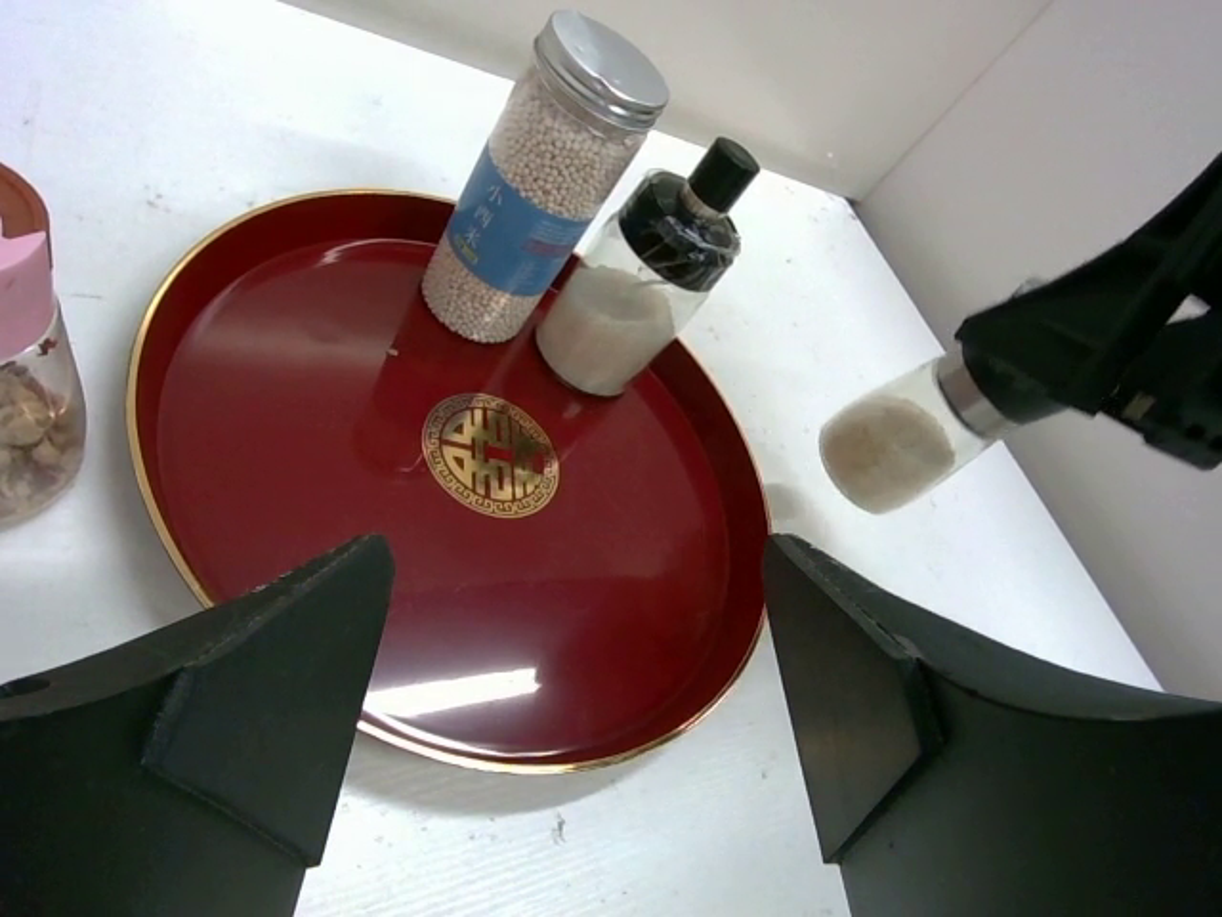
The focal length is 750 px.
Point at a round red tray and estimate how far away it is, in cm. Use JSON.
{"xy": [270, 423], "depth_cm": 30.3}
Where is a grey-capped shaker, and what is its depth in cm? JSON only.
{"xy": [892, 449], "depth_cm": 36.7}
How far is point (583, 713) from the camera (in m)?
0.30
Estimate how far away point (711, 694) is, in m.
0.32
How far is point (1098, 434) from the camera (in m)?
0.67
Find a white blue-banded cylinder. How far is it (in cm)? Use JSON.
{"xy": [537, 191], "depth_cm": 32.0}
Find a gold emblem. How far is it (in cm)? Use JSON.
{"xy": [491, 453], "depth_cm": 35.5}
